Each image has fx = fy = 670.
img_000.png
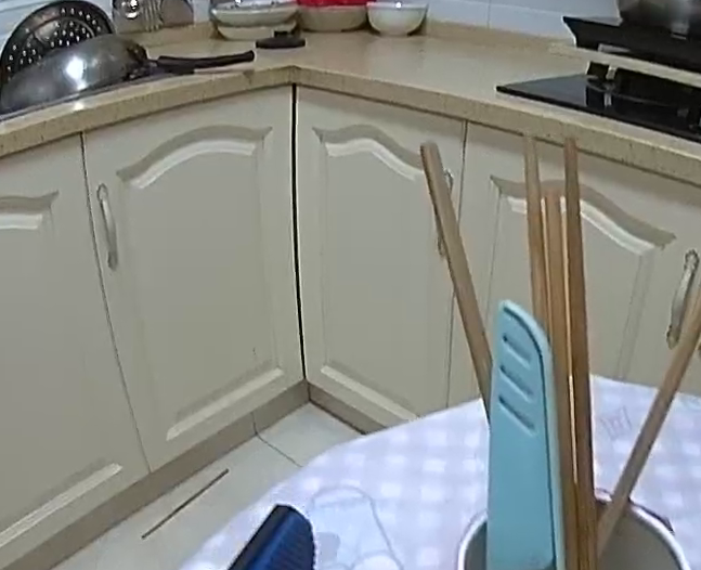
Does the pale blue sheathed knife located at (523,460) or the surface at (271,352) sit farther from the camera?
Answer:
The surface at (271,352)
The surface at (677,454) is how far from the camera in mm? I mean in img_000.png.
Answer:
384 millimeters
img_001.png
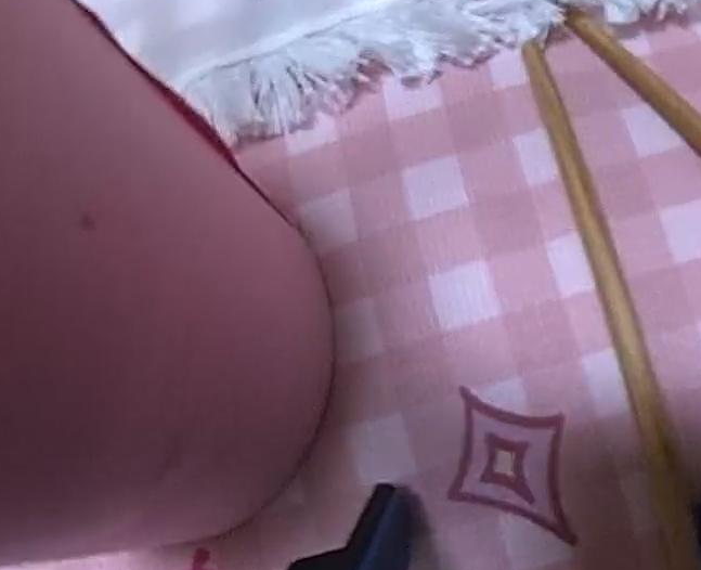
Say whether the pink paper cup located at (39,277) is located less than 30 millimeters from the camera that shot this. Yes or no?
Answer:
No
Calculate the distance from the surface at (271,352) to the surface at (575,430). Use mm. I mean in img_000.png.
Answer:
1255 millimeters
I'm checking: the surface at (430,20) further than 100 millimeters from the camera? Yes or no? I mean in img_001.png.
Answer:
Yes
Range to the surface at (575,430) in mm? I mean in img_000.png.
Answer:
220 millimeters
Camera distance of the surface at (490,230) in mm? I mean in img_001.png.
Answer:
132 millimeters
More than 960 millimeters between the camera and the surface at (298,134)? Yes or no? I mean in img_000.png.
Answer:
Yes
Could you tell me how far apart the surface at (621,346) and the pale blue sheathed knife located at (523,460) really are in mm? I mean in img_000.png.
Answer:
764 millimeters
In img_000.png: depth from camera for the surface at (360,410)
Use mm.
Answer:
1430 millimeters
